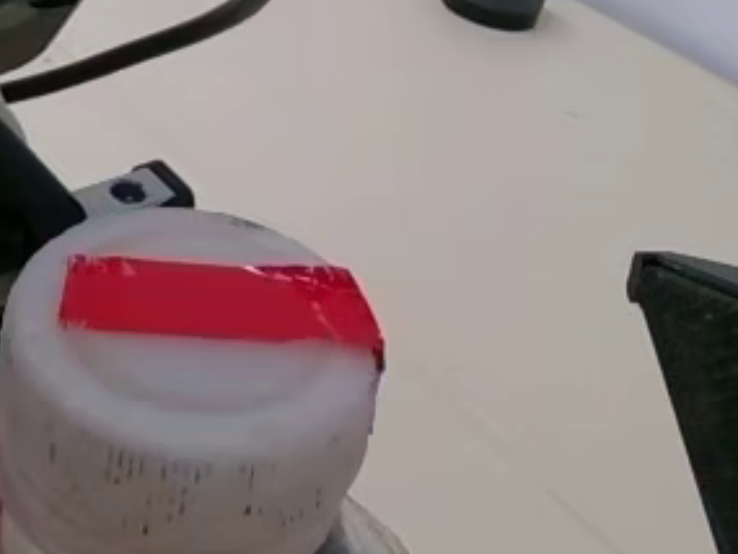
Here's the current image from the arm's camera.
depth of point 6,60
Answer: about 16.3 cm
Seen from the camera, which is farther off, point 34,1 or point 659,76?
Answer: point 659,76
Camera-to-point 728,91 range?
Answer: about 71.1 cm
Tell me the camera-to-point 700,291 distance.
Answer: about 10.0 cm
